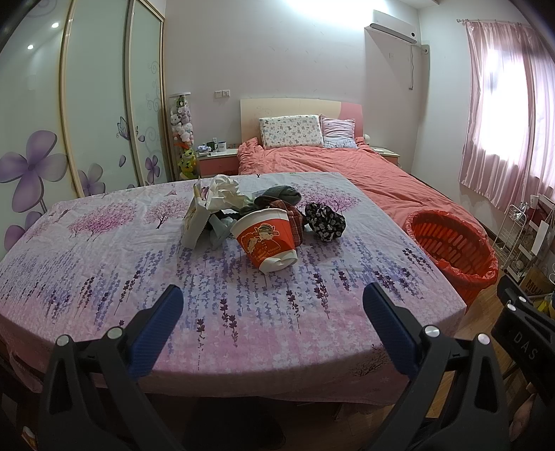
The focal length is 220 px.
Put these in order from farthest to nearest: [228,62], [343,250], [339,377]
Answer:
[228,62], [343,250], [339,377]

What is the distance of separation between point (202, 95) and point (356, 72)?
6.170 feet

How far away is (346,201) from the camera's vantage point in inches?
20.17

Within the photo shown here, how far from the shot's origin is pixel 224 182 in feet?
1.280

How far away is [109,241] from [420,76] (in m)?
3.765

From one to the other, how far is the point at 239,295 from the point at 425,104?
3.528 metres

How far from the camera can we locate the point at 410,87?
7.263 feet

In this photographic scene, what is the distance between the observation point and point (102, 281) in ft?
0.874

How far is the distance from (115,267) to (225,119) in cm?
230.5

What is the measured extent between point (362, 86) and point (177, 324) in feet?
9.729

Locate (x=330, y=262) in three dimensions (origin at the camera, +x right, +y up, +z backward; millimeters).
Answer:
(84, -59, -334)

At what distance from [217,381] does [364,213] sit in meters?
0.426

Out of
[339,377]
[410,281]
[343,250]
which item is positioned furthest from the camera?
[343,250]

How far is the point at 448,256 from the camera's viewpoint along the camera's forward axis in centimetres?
48.9

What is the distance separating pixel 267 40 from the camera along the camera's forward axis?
1784 mm

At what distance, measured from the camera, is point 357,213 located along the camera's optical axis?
461 millimetres

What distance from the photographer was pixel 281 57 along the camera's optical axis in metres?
1.918

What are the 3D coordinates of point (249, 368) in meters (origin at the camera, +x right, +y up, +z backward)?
(-0.028, -0.148, -0.189)

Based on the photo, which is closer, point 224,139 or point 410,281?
point 410,281

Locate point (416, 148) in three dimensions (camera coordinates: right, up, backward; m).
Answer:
(2.147, 1.186, -2.705)

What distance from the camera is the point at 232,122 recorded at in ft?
7.314

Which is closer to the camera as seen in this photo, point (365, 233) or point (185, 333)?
point (185, 333)

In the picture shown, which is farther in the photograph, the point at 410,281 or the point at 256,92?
the point at 256,92
